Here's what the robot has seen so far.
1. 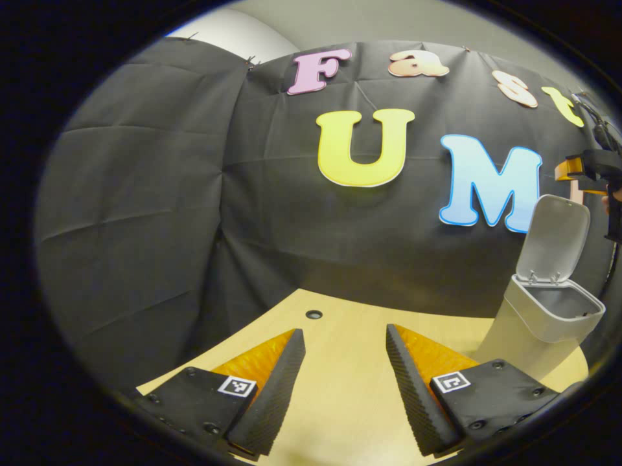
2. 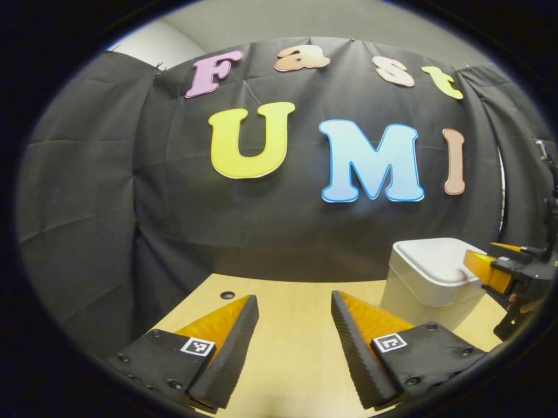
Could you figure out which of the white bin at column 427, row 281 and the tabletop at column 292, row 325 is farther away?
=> the tabletop
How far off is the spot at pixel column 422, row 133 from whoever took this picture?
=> 50.2 cm
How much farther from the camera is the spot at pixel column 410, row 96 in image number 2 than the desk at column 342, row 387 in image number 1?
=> 15.4 cm
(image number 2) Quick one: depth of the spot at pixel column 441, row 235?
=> 54.3 cm
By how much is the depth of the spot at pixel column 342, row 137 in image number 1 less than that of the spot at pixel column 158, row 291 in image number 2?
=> 14.6 cm
